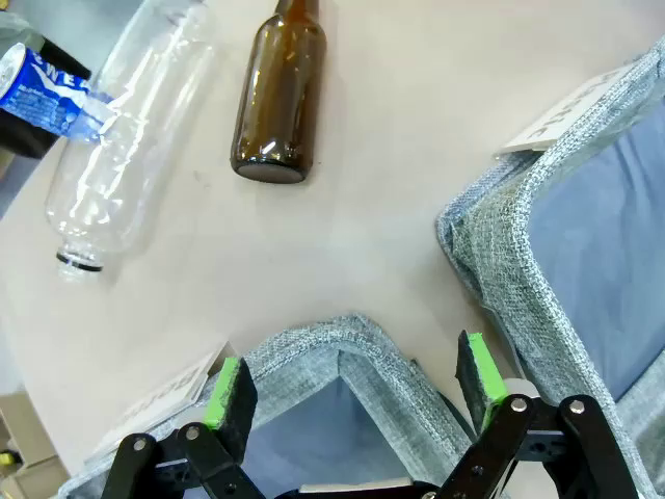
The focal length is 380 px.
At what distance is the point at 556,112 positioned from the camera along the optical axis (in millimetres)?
212

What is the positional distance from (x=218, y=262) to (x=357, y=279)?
0.103 metres

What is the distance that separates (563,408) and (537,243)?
16.4cm

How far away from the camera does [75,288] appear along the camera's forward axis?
29.1 cm

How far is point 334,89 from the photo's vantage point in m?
0.267

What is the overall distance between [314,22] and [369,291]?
200 mm

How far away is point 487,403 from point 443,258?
0.157 metres

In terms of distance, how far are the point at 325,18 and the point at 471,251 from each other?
0.757ft

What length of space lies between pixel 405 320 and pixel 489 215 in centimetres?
11.1

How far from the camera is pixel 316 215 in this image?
0.853 feet

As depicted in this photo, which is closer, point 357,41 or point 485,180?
point 485,180

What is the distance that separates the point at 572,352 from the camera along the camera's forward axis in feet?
0.397

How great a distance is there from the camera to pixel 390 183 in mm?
253

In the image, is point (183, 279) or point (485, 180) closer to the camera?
point (485, 180)

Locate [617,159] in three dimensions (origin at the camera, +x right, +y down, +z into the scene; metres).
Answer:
(0.215, -0.073, 0.221)

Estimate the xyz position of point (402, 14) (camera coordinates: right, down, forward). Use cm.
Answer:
(5.8, -20.1, 26.5)

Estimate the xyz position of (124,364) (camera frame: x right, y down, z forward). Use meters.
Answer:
(-0.176, 0.091, 0.276)

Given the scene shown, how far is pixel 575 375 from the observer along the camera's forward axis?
0.415 ft

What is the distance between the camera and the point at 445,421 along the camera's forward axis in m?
0.169

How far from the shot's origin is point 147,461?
0.080 m
